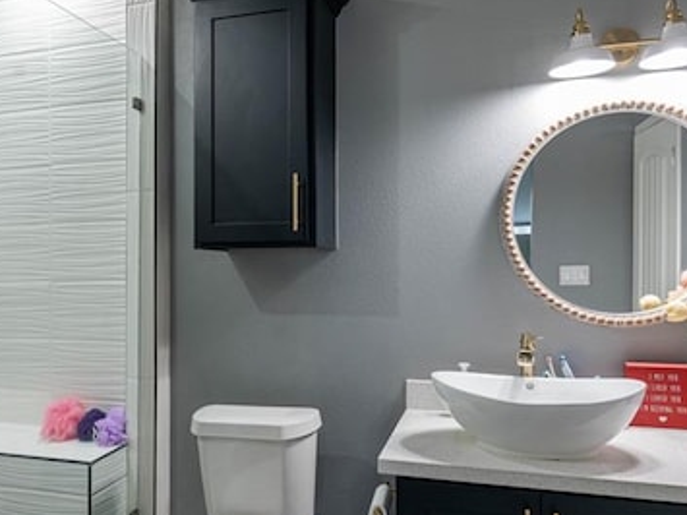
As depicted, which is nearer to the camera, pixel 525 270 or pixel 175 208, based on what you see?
pixel 525 270

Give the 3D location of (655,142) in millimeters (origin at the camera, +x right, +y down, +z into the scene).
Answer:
(991, -369, 1804)

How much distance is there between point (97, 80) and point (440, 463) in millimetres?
1831

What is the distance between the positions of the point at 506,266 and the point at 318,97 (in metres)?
0.85

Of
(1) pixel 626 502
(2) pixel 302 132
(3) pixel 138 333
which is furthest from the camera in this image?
(3) pixel 138 333

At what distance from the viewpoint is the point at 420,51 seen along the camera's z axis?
197 cm

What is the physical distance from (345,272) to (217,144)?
2.09ft

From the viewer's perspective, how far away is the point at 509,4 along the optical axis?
6.21ft

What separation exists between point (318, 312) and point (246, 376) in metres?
0.37

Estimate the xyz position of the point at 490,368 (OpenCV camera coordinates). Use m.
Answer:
(0.49, 0.37, 1.91)

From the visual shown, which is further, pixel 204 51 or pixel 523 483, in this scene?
pixel 204 51

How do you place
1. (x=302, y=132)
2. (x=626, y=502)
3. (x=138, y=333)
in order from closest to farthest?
(x=626, y=502) → (x=302, y=132) → (x=138, y=333)

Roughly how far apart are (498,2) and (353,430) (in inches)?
62.0

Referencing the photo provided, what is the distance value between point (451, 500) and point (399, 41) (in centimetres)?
149

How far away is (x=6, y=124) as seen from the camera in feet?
6.93

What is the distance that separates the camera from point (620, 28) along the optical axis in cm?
181

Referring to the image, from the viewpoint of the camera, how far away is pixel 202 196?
1907 mm

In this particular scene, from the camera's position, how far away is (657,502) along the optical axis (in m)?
1.31

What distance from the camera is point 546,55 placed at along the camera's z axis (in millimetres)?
1864

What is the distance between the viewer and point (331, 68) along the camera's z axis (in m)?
1.99

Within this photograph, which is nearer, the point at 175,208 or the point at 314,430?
the point at 314,430

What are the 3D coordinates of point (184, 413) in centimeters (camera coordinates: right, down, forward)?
(-62, 61, 218)

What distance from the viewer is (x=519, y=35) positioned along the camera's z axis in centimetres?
188
